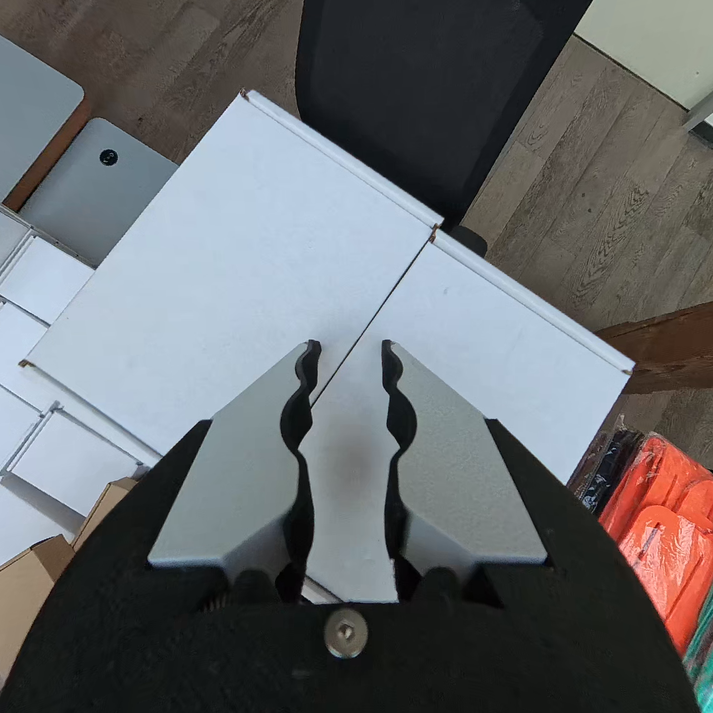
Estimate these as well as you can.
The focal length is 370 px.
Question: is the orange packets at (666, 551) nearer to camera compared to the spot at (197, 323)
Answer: No.

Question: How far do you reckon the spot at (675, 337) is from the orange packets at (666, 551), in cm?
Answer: 74.0

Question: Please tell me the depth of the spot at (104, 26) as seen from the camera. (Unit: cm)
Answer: 159.6

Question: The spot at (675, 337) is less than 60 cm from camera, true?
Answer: No.

